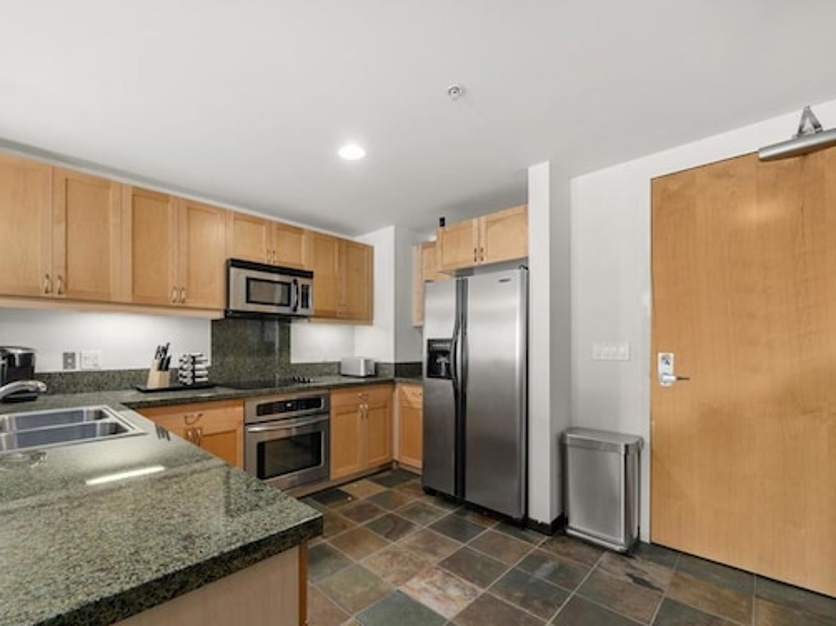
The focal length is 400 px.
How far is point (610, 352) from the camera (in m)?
2.604
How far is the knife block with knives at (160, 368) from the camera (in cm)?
277.1
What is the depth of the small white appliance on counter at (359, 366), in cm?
380.9
